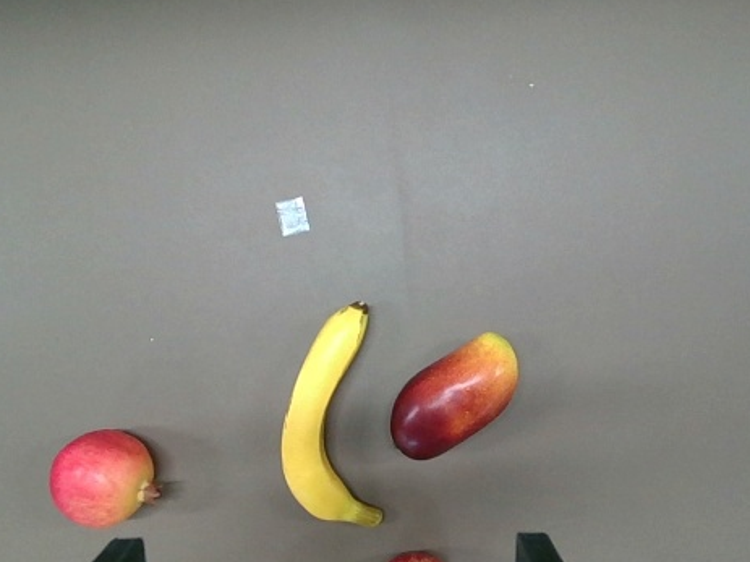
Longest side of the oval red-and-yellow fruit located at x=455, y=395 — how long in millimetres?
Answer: About 116 mm
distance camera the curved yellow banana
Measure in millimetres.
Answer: About 513 mm
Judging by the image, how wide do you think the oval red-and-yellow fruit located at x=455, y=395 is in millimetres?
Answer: About 62 mm
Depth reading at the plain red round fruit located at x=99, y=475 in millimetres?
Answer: About 488 mm
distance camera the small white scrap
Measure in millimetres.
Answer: About 535 mm
